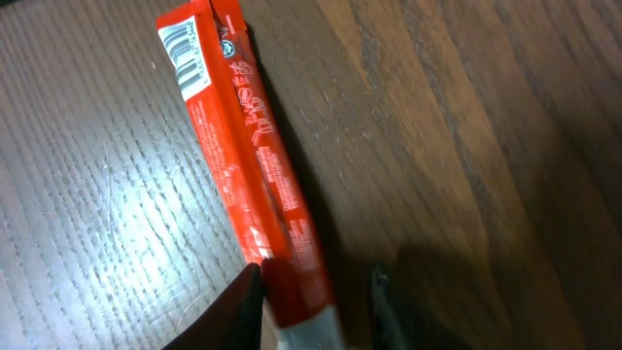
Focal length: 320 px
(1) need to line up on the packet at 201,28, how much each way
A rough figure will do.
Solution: Left: 4 centimetres, up: 7 centimetres.
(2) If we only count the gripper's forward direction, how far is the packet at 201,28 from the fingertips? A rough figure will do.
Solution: Roughly 5 centimetres.
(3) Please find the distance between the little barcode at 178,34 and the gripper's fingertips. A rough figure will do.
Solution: Roughly 10 centimetres.
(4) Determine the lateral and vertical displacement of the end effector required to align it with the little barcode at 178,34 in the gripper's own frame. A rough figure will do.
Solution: Left: 5 centimetres, up: 7 centimetres.
